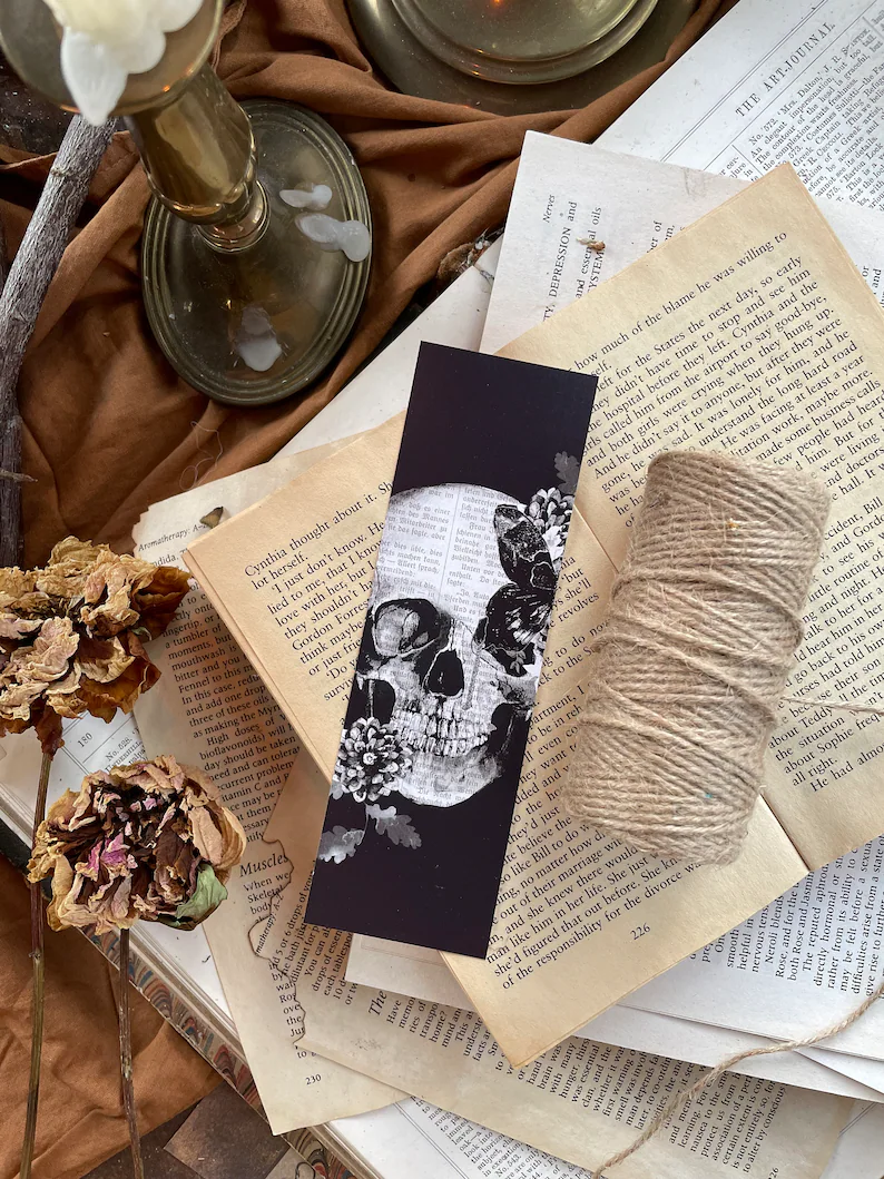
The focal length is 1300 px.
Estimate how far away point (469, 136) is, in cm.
42.5
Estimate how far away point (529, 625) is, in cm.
38.1
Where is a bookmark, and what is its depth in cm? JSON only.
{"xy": [451, 650], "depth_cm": 37.8}
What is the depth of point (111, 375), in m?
0.43
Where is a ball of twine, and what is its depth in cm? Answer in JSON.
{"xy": [697, 656], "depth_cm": 34.8}
